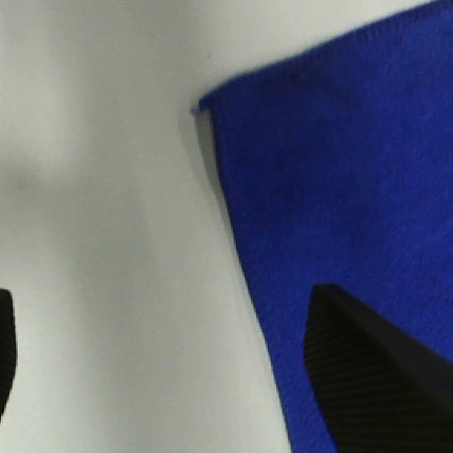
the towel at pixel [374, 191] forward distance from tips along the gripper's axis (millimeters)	78
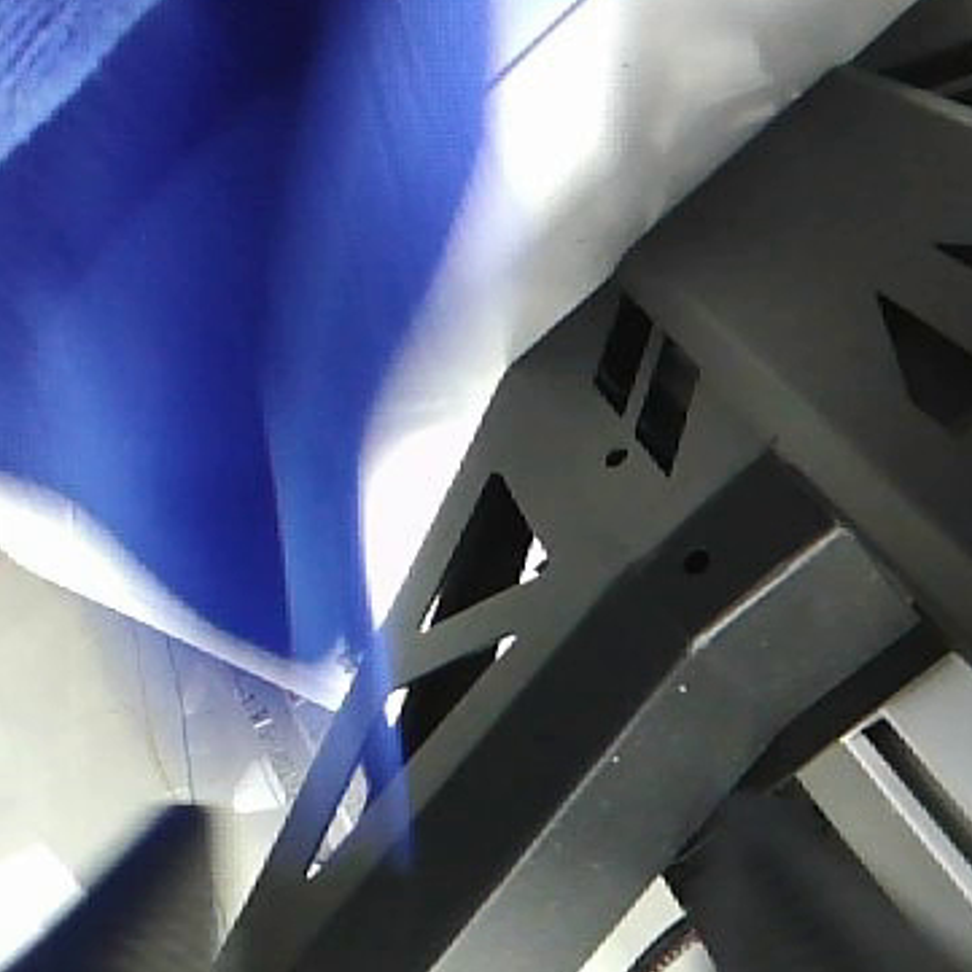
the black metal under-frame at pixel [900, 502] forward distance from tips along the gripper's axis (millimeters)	141
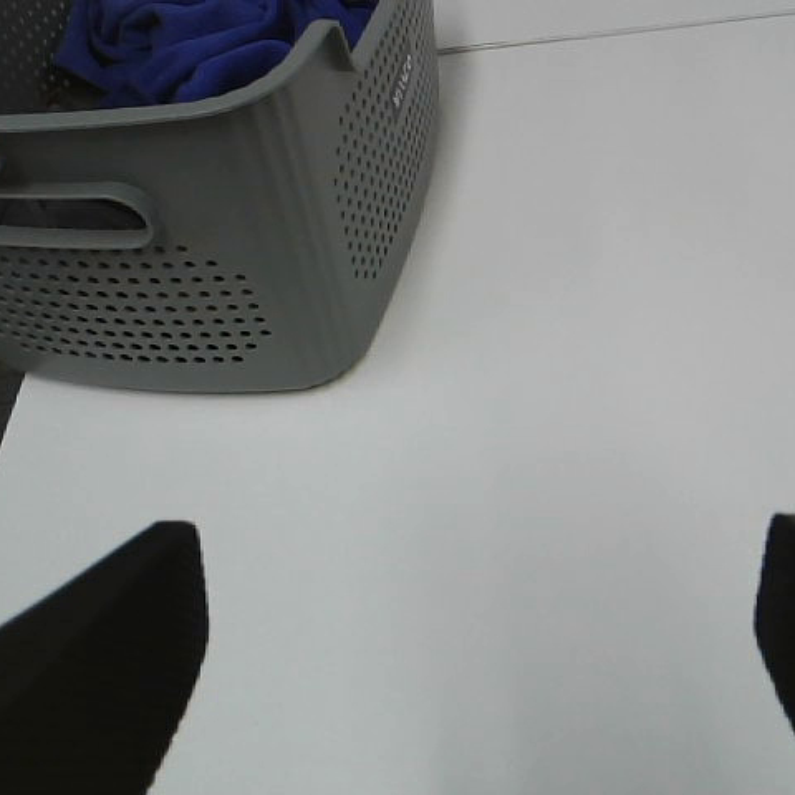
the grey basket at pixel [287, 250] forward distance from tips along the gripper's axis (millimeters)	275
